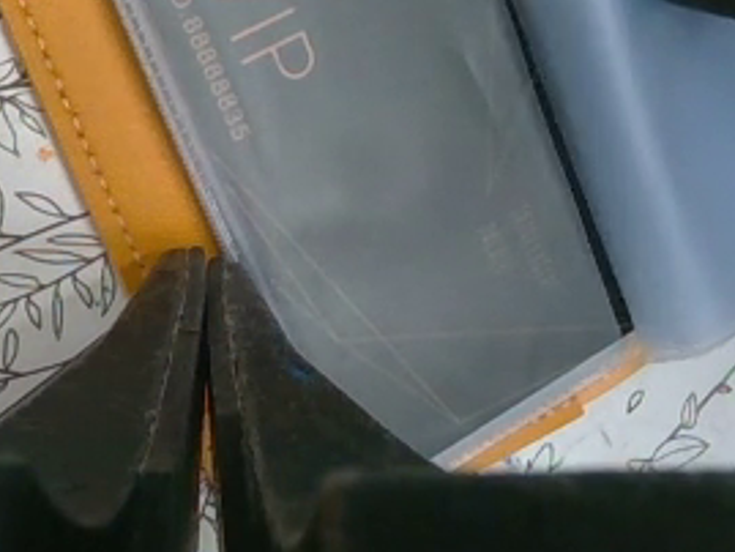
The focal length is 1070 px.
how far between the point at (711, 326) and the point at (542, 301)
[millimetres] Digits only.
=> 27
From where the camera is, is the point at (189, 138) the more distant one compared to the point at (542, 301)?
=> No
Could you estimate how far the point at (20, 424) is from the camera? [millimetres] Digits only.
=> 85
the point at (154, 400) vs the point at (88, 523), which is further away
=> point at (154, 400)
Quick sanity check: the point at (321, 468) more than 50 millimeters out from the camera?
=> Yes
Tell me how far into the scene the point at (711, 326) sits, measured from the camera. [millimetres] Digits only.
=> 174
